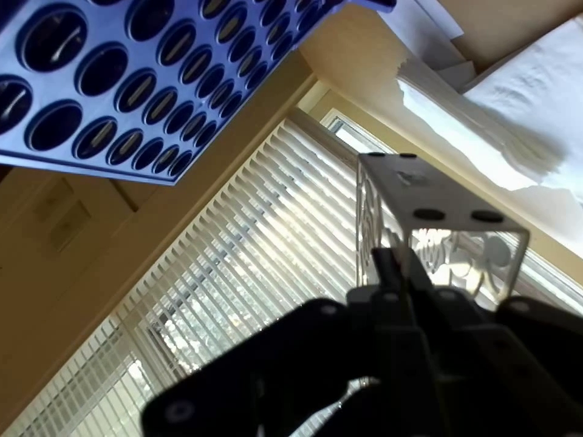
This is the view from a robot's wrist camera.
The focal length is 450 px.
<question>Depth estimate for the openwork napkin holder, please. Give it in millimetres.</question>
<answer>Roughly 176 mm from the viewpoint.</answer>
